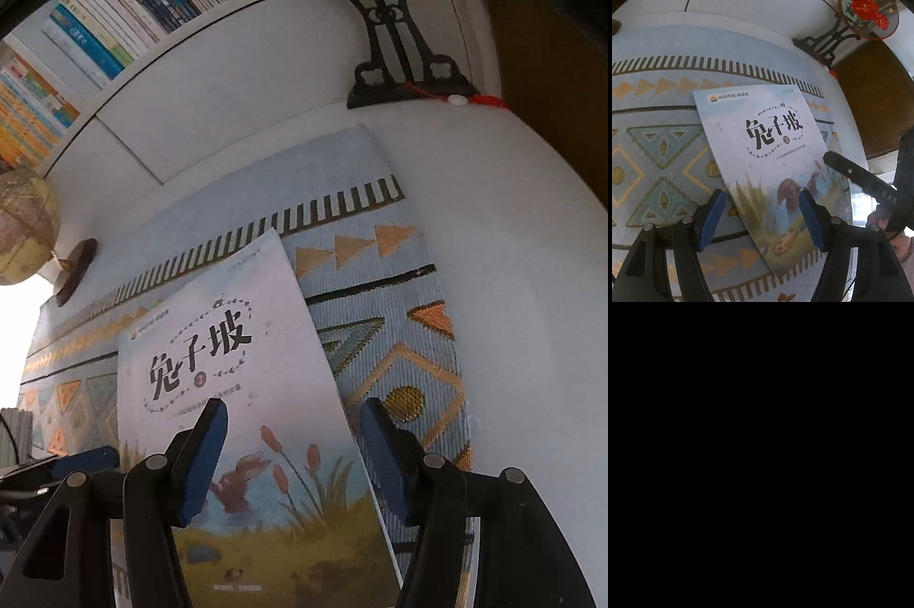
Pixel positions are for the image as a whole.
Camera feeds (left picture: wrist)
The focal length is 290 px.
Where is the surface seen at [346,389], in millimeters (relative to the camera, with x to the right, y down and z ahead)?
(21, 43, 140)

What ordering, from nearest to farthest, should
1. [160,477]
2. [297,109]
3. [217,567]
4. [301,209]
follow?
[160,477] → [217,567] → [301,209] → [297,109]

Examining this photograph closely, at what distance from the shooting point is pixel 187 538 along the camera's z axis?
120mm

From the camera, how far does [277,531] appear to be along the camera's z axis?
0.110m

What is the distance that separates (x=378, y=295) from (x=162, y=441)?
0.168 metres

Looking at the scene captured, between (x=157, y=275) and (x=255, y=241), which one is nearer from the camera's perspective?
(x=255, y=241)

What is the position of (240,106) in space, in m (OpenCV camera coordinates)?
(-0.079, -0.261, 0.306)

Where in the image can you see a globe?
(12, 224)

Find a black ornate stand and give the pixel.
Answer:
(405, 70)

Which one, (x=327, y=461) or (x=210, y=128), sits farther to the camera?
(x=210, y=128)

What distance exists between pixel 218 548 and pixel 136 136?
0.477 metres

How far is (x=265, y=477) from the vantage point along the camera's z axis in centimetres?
13.0

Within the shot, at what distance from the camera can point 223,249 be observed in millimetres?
235

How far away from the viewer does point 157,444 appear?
6.37 inches

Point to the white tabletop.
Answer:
(544, 280)

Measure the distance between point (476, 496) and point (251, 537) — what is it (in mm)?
115

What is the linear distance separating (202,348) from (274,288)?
63mm

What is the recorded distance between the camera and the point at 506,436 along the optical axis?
0.324 feet

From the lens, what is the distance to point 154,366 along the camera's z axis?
0.198 m

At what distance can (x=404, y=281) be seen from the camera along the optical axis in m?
0.158

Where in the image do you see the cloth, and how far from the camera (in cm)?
(405, 355), 13.7 cm
